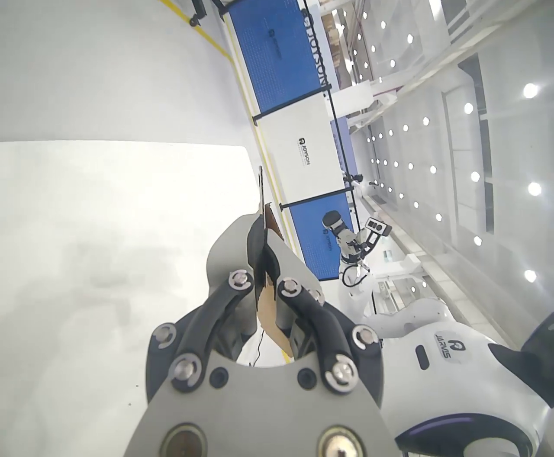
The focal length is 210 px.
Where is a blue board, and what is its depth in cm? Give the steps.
Pixel: (270, 29)
Edges: (244, 58), (307, 38)
Span in the image = sqrt((307 - 244)^2 + (58 - 38)^2) = 66 px
Physical span ≈ 91.5 cm
Depth = focal length * physical span / span in the image = 210 * 91.5 / 66 = 291.1 cm
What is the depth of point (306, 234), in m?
3.544
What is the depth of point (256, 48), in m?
2.804
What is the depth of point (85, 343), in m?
0.235
